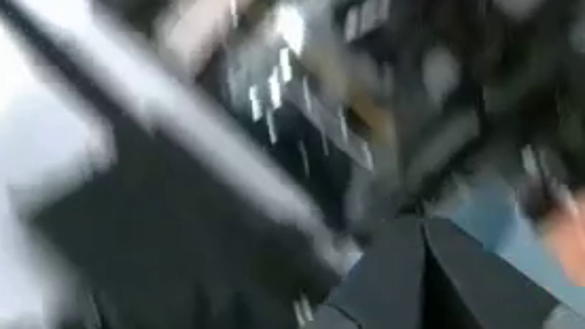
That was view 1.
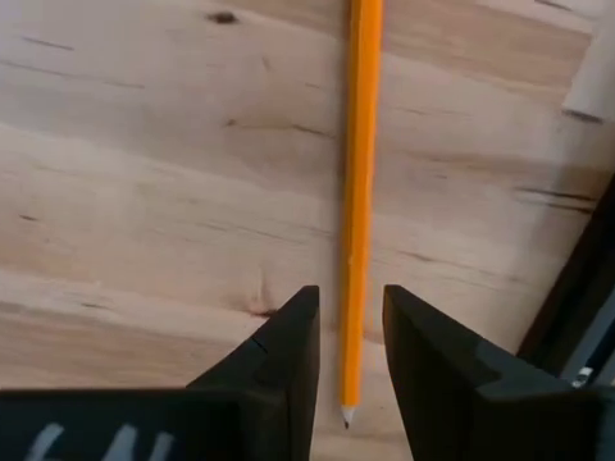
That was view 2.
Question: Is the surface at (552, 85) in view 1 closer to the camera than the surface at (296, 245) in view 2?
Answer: No

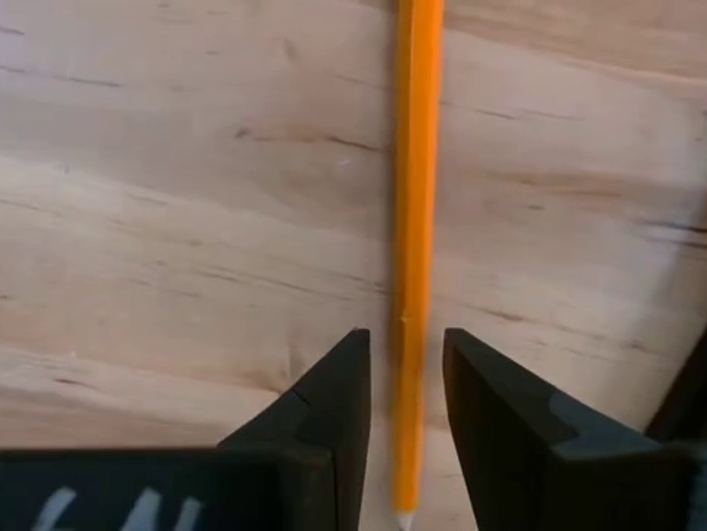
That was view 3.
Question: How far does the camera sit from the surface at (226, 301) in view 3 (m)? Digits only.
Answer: 0.12

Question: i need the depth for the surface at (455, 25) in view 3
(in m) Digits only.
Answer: 0.09

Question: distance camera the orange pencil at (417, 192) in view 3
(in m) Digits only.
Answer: 0.10

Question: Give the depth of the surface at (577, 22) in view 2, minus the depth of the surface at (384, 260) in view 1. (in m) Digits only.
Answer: 0.03

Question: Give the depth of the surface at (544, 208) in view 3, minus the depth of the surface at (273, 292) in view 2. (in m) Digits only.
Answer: -0.04

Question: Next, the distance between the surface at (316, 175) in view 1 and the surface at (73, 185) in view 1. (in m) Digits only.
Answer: 1.32

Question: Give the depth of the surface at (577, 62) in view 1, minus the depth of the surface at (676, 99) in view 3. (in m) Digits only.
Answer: 0.62

